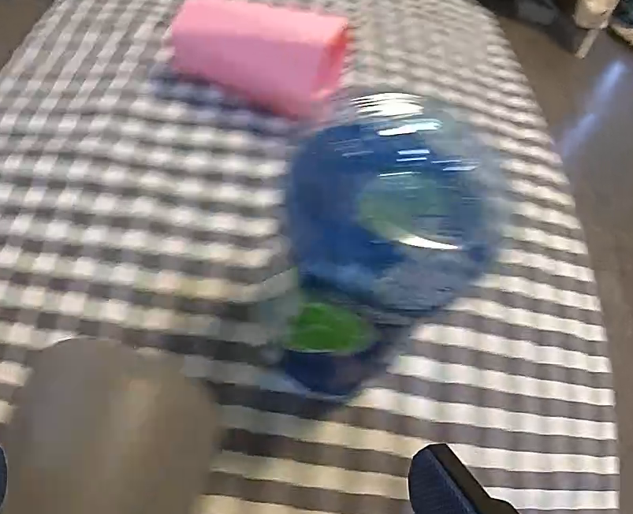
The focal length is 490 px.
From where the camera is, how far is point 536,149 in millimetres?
322

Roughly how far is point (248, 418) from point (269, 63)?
7.10 inches

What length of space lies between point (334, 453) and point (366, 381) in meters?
0.03

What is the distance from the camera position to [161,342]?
0.645ft

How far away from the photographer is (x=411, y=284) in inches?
4.90

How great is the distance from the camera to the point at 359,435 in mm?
194

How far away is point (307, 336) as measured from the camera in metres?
0.16

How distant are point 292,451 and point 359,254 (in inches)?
4.02

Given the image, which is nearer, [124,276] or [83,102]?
[124,276]

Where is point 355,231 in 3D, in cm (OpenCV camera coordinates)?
(1.0, -0.6, 12.0)

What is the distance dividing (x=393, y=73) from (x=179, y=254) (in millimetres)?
211

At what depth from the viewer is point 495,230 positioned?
12.9cm

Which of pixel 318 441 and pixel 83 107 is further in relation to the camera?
pixel 83 107

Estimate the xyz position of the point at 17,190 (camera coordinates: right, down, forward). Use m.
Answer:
(-0.155, -0.039, 0.220)

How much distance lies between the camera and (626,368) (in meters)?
0.88

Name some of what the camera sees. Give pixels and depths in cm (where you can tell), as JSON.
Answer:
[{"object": "pink box", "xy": [262, 50], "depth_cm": 24.5}, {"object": "checked tablecloth", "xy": [210, 168], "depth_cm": 25.2}, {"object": "grey cup", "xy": [100, 483]}]

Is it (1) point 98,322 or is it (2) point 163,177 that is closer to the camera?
(1) point 98,322

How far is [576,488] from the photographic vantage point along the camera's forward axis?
0.20 metres
